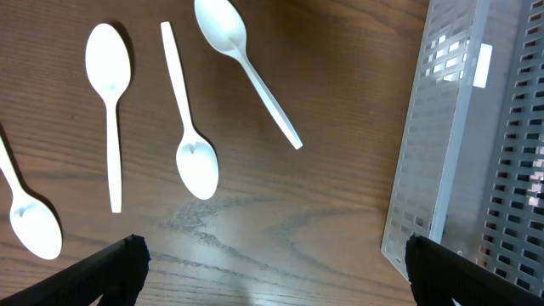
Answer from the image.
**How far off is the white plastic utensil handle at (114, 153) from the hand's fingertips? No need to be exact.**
I'd put it at 22 cm.

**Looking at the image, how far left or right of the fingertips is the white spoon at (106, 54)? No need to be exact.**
Roughly 15 cm to the left for the white spoon at (106, 54).

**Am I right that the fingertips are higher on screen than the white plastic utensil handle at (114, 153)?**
Nope.

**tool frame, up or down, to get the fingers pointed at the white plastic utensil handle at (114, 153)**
In gripper coordinates, pointing straight at the white plastic utensil handle at (114, 153) requires the gripper to move down.

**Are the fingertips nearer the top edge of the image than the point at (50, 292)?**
Yep.

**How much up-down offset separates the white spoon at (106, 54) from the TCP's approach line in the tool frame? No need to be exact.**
Nudge it 4 cm up.

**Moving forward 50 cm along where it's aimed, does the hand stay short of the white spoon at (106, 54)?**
Nope.

